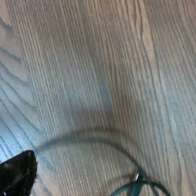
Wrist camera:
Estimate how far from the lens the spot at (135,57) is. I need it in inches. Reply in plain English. In camera coordinates, the spot at (135,57) has a depth of 8.5 inches.
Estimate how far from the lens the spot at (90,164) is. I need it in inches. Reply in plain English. In camera coordinates, the spot at (90,164) has a depth of 9.0 inches.
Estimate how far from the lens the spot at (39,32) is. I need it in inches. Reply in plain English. In camera coordinates, the spot at (39,32) has a depth of 8.9 inches.
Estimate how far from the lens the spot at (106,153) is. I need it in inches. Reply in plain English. In camera coordinates, the spot at (106,153) has a depth of 8.9 inches.
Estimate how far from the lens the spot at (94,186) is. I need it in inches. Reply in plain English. In camera coordinates, the spot at (94,186) has a depth of 9.1 inches.
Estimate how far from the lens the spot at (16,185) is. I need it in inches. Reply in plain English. In camera coordinates, the spot at (16,185) has a depth of 3.3 inches.
